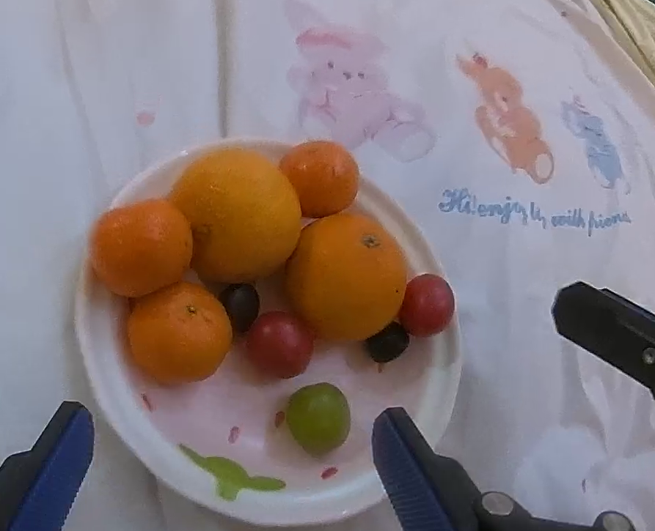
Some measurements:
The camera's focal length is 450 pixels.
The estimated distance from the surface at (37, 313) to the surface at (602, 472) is 0.394m.
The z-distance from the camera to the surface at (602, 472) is 0.284m.
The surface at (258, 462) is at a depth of 0.190m.
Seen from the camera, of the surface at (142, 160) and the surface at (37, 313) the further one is the surface at (142, 160).
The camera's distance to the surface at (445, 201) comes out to 0.304m.
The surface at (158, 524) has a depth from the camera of 0.161m.
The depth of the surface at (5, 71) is 0.190m.
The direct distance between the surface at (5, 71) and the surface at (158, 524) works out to 0.252m.
